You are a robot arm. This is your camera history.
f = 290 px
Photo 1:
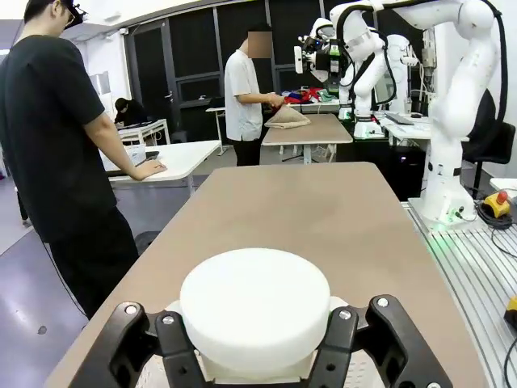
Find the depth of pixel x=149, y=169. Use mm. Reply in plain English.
It's about 1151 mm away.
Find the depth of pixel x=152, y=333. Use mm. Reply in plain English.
Estimated at 100 mm.
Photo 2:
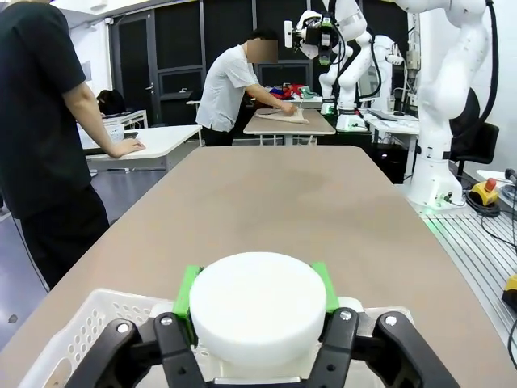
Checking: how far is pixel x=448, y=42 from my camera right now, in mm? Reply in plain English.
About 3040 mm from the camera.
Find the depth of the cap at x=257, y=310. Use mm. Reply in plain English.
The camera is 98 mm from the cap at x=257, y=310.
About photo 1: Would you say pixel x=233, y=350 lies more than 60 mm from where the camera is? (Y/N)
Y.
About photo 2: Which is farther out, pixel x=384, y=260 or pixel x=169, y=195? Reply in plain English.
Pixel x=169, y=195 sits farther back.
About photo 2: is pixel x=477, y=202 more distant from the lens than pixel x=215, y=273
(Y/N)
Y.
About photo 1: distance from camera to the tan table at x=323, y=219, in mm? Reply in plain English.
The tan table at x=323, y=219 sits about 673 mm away.
